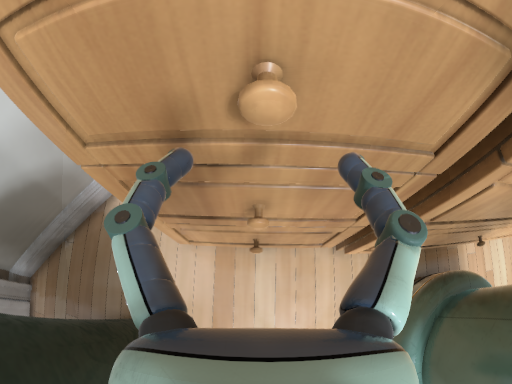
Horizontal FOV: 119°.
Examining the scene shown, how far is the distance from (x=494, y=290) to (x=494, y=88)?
539 millimetres

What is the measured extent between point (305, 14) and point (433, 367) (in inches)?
26.72

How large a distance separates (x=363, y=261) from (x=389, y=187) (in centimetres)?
70.8

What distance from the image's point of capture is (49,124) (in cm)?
15.6

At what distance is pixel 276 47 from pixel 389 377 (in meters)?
0.13

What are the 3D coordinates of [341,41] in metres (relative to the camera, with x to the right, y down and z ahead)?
(0.044, -0.077, 0.104)

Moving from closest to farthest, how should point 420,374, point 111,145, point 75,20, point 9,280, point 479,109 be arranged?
point 75,20 < point 479,109 < point 111,145 < point 420,374 < point 9,280

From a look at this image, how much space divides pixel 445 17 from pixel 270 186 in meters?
0.23

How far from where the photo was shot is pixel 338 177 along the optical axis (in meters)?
0.25

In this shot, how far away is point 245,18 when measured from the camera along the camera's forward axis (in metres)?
0.10

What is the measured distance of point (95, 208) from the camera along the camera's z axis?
28.81 inches

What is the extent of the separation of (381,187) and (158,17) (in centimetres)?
12.2

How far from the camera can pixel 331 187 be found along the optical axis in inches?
11.06

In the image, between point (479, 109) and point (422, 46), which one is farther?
point (479, 109)

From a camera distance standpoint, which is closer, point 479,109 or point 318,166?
point 479,109

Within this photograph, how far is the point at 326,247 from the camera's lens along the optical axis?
0.63 meters

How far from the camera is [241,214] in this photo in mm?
373

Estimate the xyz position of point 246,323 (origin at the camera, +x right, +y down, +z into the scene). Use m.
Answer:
(-0.026, 0.364, 0.617)

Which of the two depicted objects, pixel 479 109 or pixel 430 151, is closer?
pixel 479 109

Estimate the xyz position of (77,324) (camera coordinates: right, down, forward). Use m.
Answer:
(-0.307, 0.228, 0.303)

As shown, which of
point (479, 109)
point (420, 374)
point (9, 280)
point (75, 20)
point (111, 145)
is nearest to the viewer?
point (75, 20)

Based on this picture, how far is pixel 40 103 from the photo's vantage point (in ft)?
0.43

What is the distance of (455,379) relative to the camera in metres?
0.28
